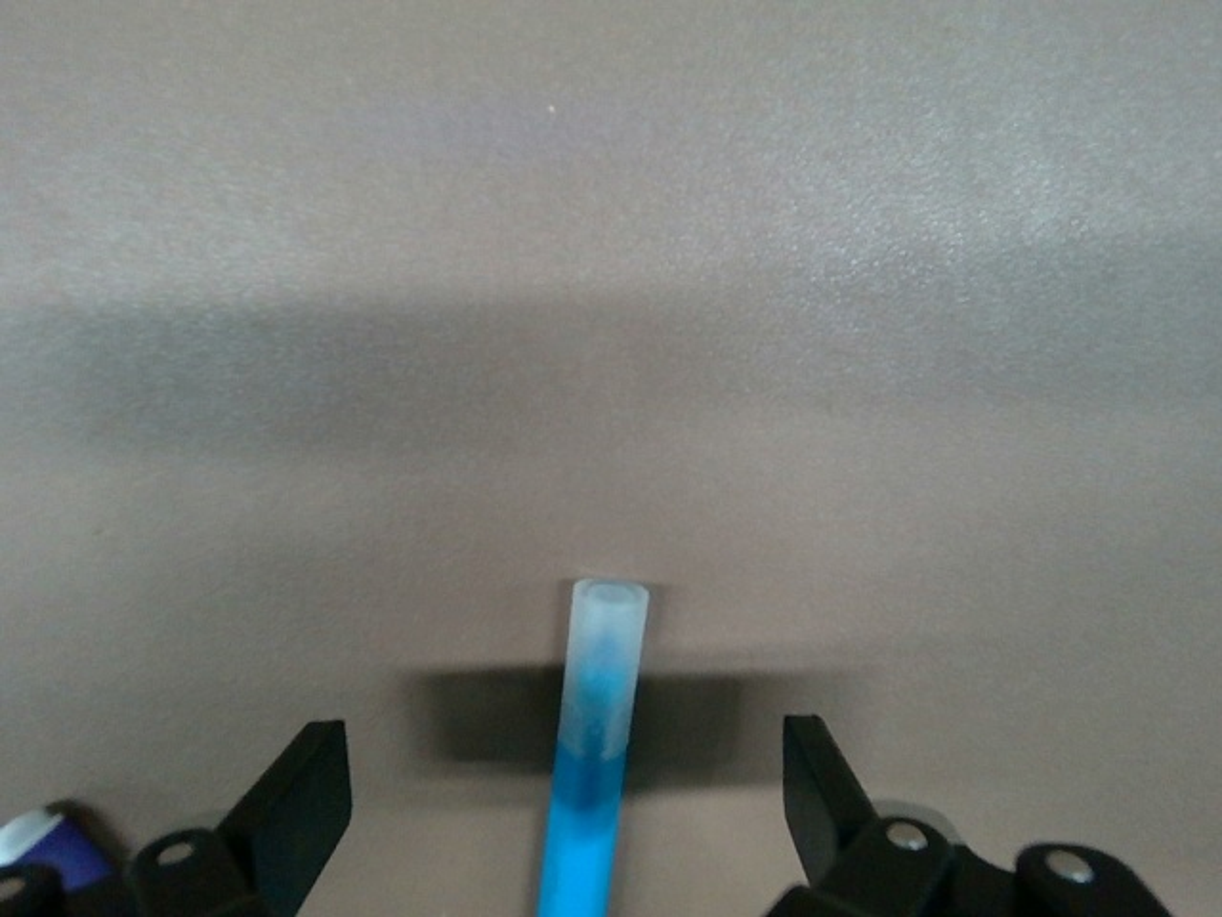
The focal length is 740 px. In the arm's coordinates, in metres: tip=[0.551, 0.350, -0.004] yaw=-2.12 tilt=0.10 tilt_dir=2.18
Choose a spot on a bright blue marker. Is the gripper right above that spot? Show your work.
Bright blue marker: at (596, 774)
Going straight down, the gripper lands at: (566, 730)
Error right in the picture ≈ 0.007 m
Error up in the picture ≈ -0.002 m
Picture right, in the arm's axes = (cos(yaw), sin(yaw)) = (cos(-2.12), sin(-2.12)) = (-0.522, -0.853)
Picture up, in the arm's axes = (-sin(yaw), cos(yaw)) = (0.853, -0.522)
Move = error right × picture right + error up × picture up = 0.007 × (-0.522, -0.853) + (-0.002) × (0.853, -0.522) = (-0.005, -0.005) m
Goal = tip + move = (0.551, 0.350) + (-0.005, -0.005) = (0.546, 0.345) m
Length of the move = √((-0.005)² + (-0.005)²) = 0.007 m
Lined up (within 0.02 m)? 0.007 < 0.02, so yes
